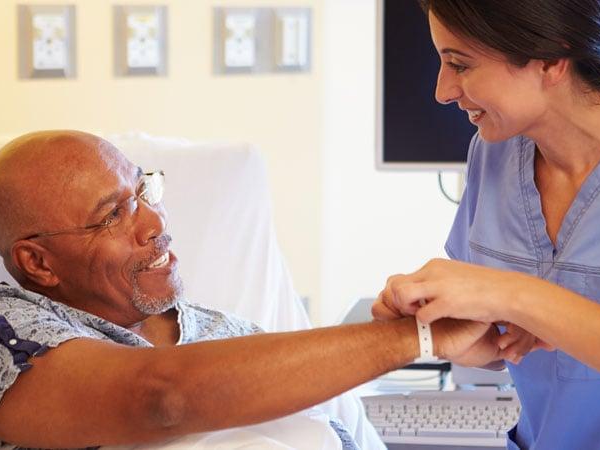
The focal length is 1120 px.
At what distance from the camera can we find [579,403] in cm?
160

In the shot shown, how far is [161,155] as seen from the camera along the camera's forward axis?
2.13 m

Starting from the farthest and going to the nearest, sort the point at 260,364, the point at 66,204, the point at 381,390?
the point at 381,390
the point at 66,204
the point at 260,364

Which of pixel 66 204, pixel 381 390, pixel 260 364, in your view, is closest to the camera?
pixel 260 364

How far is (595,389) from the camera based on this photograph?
1584 millimetres

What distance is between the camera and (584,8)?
4.87 feet

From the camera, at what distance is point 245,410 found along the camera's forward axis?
1.36 m

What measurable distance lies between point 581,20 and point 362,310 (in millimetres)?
1195

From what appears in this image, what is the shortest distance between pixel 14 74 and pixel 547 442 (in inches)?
73.9

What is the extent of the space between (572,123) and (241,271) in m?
0.84

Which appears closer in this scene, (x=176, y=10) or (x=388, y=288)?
(x=388, y=288)

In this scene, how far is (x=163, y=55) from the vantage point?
3021mm

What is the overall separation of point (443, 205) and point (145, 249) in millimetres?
1866

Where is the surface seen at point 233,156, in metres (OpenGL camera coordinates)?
(-0.13, 0.14, -2.22)

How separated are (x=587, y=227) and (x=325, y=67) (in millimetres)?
1618

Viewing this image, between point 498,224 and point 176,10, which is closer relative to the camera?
point 498,224

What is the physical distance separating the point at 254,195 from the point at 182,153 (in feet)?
0.60

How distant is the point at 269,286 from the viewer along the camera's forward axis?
2235 millimetres

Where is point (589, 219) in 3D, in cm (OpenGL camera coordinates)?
(41, 1, -158)

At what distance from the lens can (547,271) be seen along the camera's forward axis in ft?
5.36

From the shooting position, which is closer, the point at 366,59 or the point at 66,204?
the point at 66,204

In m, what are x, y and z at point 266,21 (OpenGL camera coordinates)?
(-0.09, 0.55, -3.05)

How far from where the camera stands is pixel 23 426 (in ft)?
4.62
